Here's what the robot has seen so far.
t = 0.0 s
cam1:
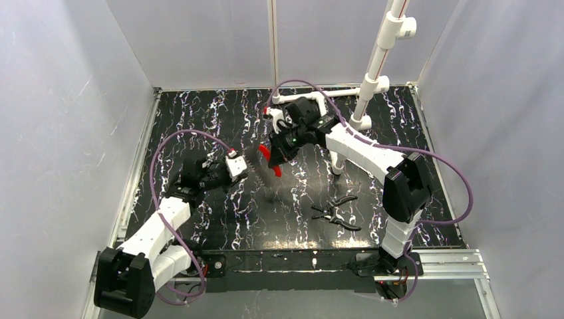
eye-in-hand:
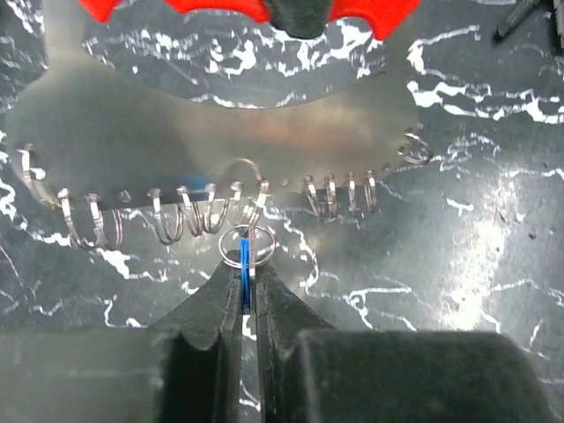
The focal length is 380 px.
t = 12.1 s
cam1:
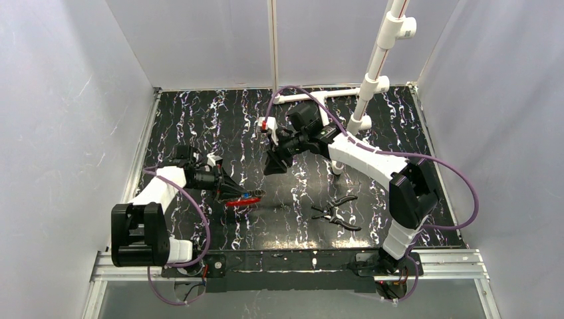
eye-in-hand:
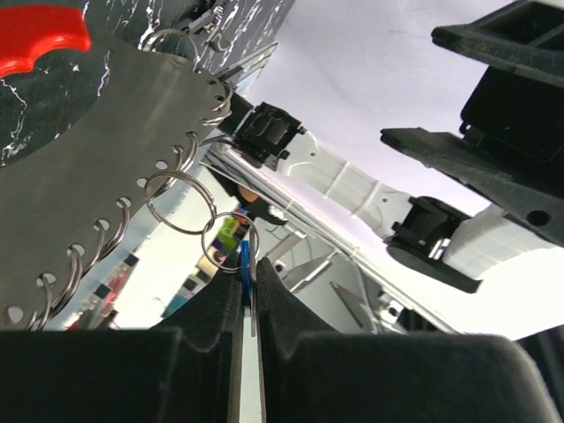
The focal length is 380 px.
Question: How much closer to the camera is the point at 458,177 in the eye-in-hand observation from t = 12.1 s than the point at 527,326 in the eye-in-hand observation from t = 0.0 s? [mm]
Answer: 58 mm

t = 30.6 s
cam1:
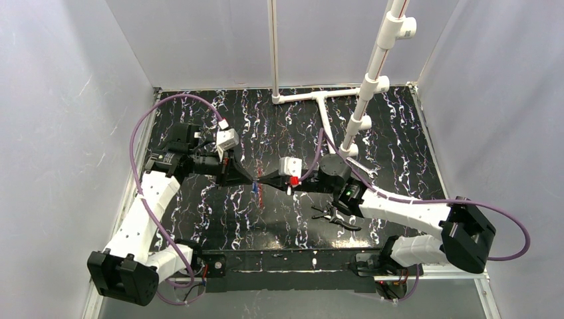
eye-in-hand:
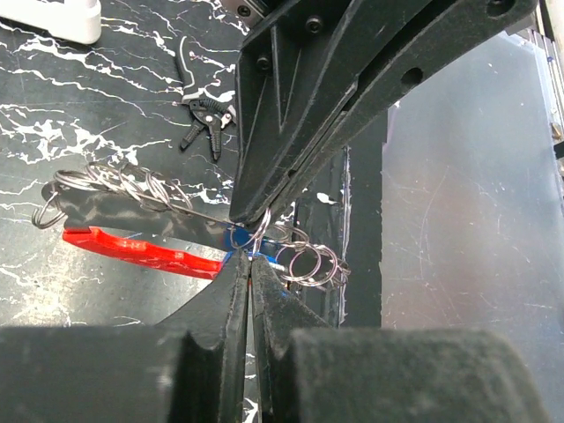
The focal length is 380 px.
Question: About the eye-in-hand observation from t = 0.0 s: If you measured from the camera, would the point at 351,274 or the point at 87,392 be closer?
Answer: the point at 87,392

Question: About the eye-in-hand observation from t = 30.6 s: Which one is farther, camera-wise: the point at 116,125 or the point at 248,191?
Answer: the point at 116,125

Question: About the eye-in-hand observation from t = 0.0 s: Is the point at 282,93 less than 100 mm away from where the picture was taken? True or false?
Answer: false

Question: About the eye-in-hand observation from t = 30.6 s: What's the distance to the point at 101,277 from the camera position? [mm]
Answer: 337 mm

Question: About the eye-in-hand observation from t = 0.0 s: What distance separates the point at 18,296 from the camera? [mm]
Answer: 288 mm

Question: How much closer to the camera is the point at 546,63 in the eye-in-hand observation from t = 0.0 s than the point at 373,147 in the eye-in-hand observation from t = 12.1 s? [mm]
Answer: 580 mm

